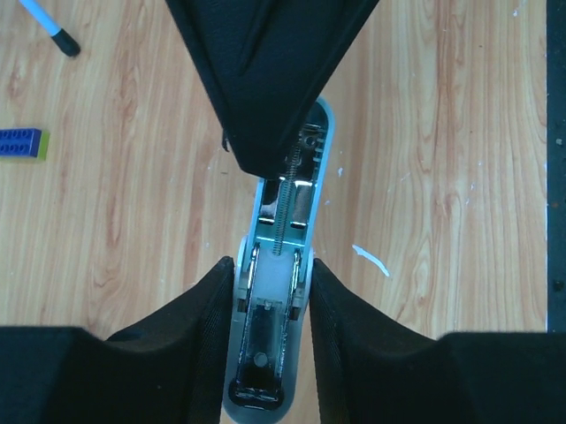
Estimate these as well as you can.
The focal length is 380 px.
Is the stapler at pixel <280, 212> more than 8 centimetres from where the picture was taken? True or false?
True
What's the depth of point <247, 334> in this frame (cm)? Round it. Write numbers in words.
Thirteen centimetres
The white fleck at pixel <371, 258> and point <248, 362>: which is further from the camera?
The white fleck at pixel <371, 258>
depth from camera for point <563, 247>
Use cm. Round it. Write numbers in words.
Twenty-four centimetres
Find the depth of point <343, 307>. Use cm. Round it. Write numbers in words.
Nine centimetres
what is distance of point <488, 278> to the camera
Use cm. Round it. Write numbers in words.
Twenty-five centimetres
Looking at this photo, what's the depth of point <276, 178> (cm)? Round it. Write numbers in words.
Thirteen centimetres
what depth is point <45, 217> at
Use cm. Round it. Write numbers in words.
Forty-one centimetres
